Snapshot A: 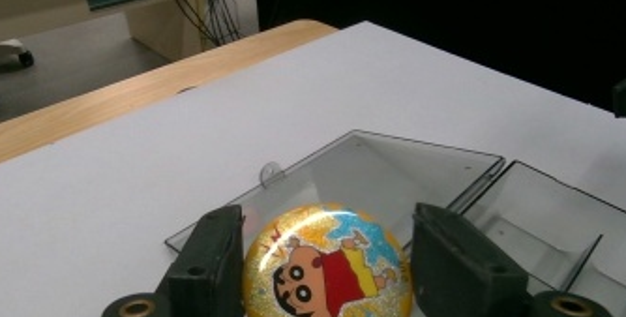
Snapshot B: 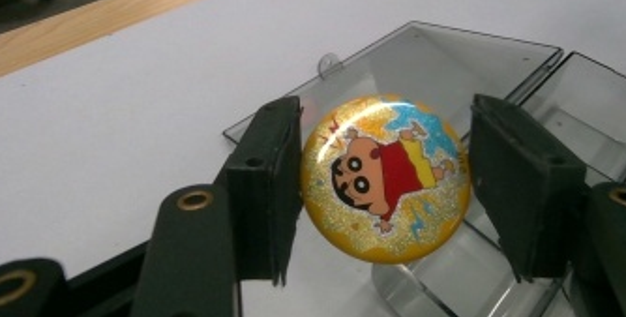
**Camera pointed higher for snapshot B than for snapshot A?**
No

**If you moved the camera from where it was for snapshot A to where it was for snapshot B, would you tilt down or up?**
Down

